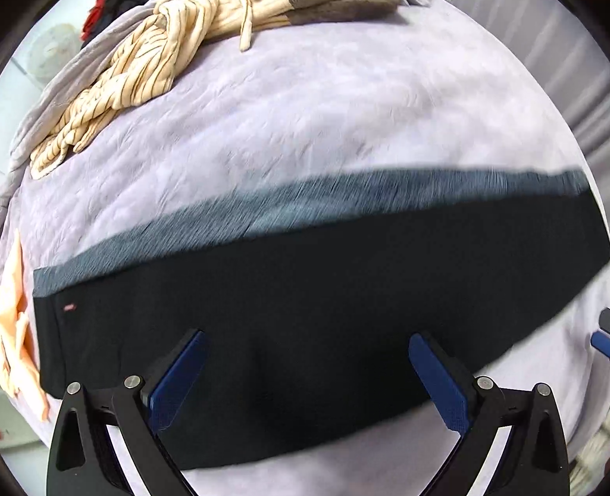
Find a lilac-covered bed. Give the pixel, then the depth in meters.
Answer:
(305, 110), 0.184 meters

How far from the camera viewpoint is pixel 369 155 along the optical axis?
0.17 metres

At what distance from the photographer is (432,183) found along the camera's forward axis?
0.16 m

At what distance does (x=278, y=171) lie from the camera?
0.17 metres

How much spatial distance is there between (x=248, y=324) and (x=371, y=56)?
0.28 meters

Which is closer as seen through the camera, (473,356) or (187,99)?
(473,356)

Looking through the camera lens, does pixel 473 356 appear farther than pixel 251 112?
No

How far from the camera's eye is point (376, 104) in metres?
0.18

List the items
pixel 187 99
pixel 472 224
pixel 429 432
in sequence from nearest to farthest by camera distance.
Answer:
pixel 429 432 < pixel 472 224 < pixel 187 99

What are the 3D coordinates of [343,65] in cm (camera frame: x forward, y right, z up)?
(19.4, 3.8, 18.8)

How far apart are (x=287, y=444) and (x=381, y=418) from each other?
0.06 meters

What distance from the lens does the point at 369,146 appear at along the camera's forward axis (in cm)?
17.7

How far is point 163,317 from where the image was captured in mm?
144

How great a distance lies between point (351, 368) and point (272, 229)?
10.0 centimetres

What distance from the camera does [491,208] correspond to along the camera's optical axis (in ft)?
0.50

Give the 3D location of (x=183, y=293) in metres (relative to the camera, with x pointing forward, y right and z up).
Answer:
(0.148, -0.083, -0.030)

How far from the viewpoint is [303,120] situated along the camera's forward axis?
18.3cm

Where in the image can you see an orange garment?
[12, 346]

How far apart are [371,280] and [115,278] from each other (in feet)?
0.67
